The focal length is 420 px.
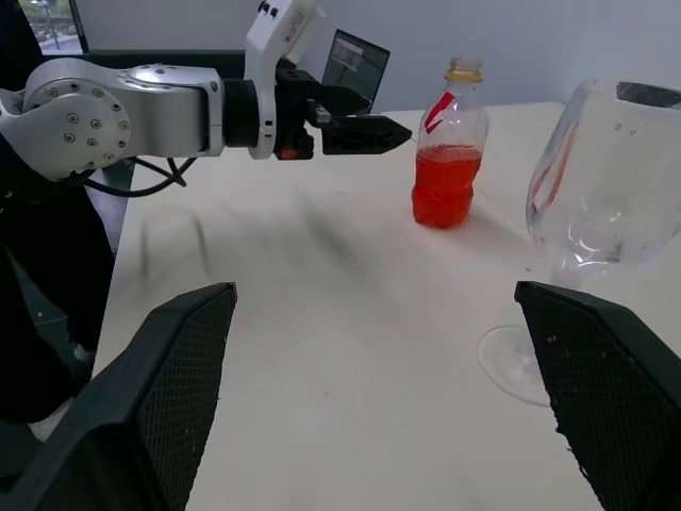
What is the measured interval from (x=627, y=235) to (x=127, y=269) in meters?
0.356

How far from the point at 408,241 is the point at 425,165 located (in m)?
0.074

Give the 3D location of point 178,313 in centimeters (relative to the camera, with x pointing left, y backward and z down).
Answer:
(2.8, -7.6, 1.1)

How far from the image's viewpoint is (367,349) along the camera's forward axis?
0.296m

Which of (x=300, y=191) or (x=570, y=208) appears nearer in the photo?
(x=570, y=208)

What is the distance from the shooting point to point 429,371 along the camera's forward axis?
28.2 centimetres

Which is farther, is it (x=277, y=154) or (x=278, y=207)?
(x=278, y=207)

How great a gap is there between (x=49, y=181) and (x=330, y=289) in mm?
213

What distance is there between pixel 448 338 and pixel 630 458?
0.246 meters

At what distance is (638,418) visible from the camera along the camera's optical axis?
0.064 m

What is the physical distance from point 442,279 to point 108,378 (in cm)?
32.7

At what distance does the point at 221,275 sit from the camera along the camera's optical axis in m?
0.358

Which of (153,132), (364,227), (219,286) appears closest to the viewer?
(219,286)

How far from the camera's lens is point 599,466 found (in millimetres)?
73

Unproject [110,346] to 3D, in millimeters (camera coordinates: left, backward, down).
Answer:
(156, -288, 63)

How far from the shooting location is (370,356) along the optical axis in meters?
0.291

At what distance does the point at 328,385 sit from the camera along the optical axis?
0.270 meters

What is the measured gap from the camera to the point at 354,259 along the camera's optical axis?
1.256 feet

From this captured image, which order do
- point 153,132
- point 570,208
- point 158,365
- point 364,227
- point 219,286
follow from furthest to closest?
point 364,227, point 153,132, point 570,208, point 219,286, point 158,365

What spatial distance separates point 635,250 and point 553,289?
142mm

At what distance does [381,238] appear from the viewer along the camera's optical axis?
0.413 m

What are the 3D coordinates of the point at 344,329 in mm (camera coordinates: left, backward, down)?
(-7, -311, 55)

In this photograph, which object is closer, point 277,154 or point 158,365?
point 158,365
